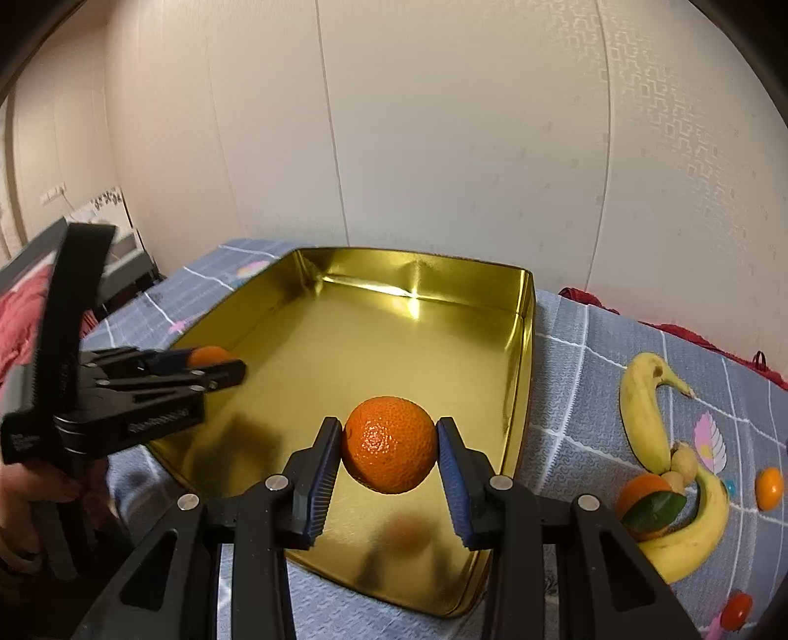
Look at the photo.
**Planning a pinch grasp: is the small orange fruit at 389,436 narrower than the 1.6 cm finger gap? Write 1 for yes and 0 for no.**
0

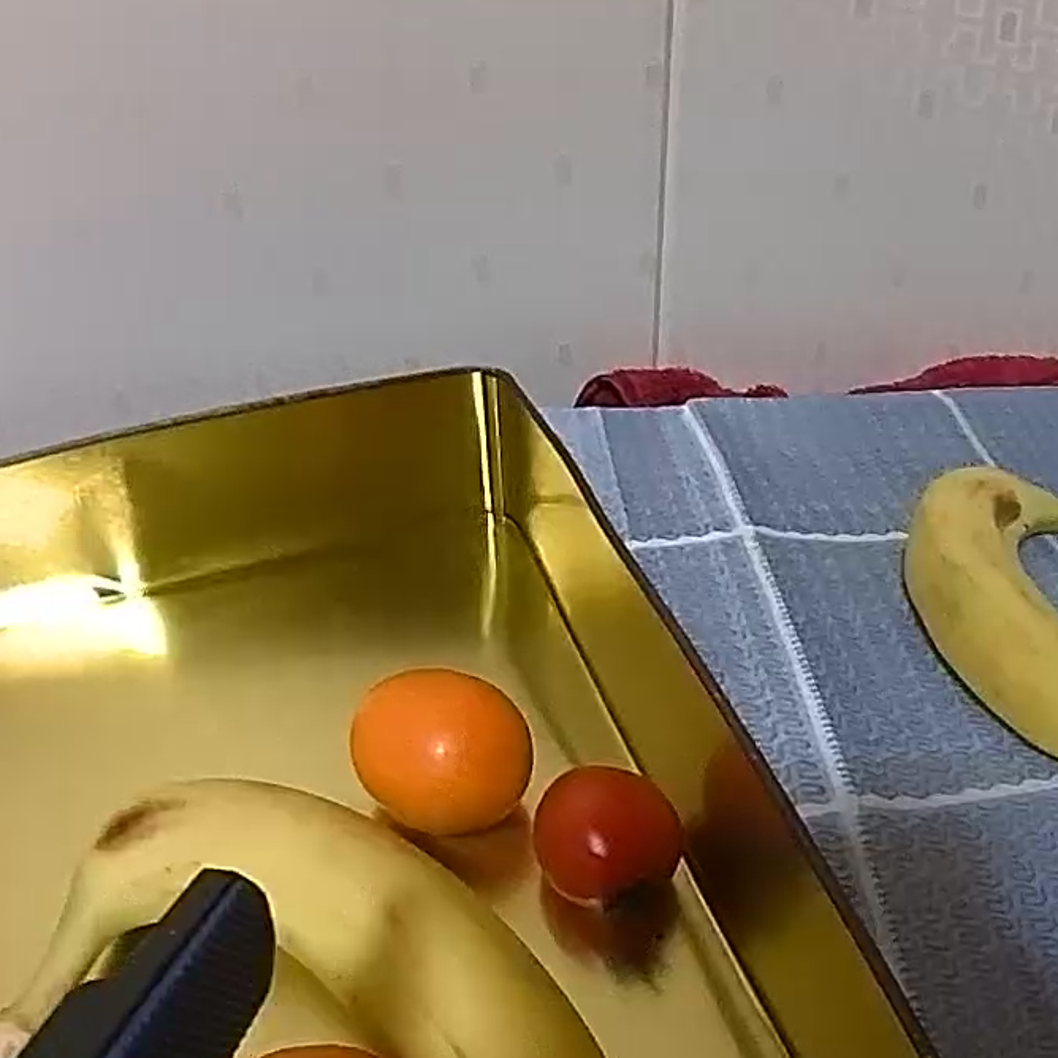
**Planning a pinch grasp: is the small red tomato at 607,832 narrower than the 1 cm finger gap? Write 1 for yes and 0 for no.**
0

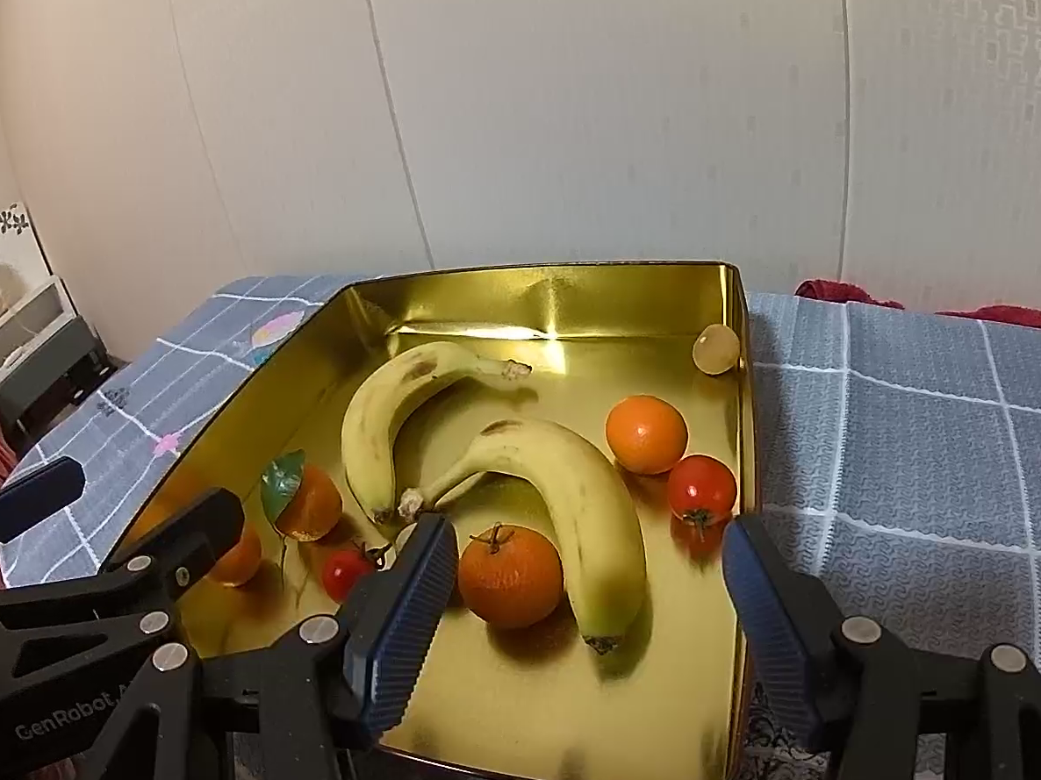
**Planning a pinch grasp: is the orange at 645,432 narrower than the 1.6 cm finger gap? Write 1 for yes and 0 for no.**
0

